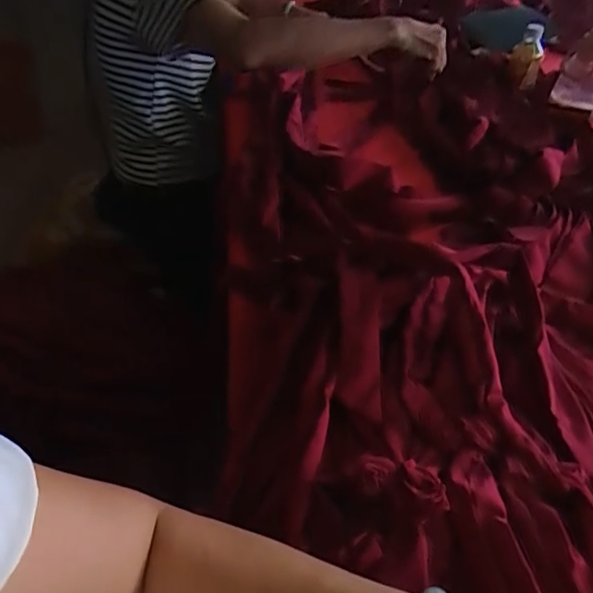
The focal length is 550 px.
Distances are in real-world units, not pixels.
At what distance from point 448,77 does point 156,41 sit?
23.18 inches

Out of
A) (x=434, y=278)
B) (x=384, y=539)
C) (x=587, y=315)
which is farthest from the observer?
(x=587, y=315)

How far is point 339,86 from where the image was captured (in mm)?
1150

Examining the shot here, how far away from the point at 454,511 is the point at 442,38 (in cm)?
72.1

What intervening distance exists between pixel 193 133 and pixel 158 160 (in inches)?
4.15

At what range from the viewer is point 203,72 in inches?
41.23

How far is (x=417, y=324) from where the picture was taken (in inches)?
18.46

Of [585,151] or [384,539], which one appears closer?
[384,539]

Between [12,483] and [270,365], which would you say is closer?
[12,483]

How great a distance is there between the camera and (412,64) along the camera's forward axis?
86.2 centimetres

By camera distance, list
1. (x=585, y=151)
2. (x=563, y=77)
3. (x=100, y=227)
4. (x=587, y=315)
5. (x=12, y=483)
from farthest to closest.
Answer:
(x=100, y=227), (x=563, y=77), (x=585, y=151), (x=587, y=315), (x=12, y=483)

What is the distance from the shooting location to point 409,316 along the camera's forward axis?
0.469 metres

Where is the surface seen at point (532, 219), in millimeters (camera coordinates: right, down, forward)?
(293, -94, 704)

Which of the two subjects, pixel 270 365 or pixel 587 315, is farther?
pixel 587 315

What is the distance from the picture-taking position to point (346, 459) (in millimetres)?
385

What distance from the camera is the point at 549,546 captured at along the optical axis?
0.338m

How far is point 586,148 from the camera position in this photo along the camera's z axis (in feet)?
3.085

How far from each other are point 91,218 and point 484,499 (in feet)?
3.658

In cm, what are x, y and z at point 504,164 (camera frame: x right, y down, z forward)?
(29.5, -18.4, 80.7)

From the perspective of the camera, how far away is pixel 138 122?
43.54 inches

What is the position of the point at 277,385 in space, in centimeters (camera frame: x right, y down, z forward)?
(-1.6, 7.6, 45.6)

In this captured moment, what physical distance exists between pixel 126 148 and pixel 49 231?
0.338 m

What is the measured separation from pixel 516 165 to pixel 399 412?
1.741 feet
